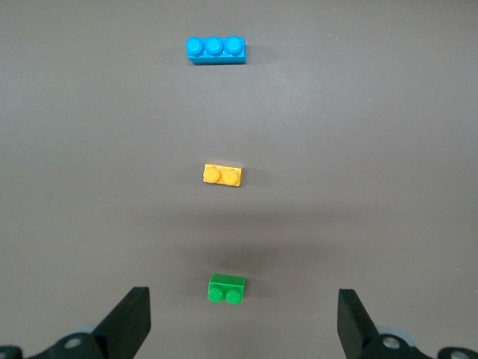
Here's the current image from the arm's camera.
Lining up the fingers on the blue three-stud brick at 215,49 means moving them 0.073 metres left and 0.233 metres up.
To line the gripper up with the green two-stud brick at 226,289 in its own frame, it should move 0.060 metres left and 0.175 metres down.
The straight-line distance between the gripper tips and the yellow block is 0.382 metres.
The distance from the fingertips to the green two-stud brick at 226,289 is 0.427 metres.
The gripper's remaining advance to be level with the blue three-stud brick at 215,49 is 0.373 metres.
